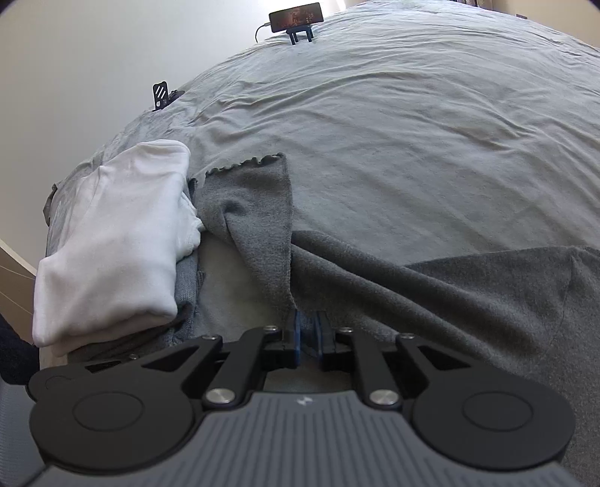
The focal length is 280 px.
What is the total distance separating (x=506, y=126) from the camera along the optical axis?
0.735 feet

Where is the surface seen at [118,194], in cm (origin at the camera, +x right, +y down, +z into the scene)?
(-19.7, -5.8, 24.7)

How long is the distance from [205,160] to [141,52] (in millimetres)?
1191

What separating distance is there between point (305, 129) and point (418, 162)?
14.7 centimetres

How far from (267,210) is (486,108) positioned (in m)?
0.286

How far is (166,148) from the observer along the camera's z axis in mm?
289

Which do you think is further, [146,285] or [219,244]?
[219,244]

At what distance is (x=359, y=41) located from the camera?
20.07 inches

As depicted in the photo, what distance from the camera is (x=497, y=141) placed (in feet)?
0.706

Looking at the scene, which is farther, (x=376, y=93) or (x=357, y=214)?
(x=376, y=93)

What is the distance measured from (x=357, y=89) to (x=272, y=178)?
20.2 centimetres

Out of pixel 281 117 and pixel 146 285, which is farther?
pixel 281 117

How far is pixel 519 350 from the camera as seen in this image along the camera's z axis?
11.4 centimetres

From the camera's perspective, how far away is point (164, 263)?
7.13 inches

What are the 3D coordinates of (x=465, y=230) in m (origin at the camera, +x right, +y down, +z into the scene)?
(0.119, -0.013, 0.178)

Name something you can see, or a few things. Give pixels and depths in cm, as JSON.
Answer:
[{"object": "light grey bed sheet", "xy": [412, 131], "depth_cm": 25.7}, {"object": "small black stand", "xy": [161, 95], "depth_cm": 61.6}]

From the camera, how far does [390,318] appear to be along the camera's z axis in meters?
0.156

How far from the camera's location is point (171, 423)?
45mm
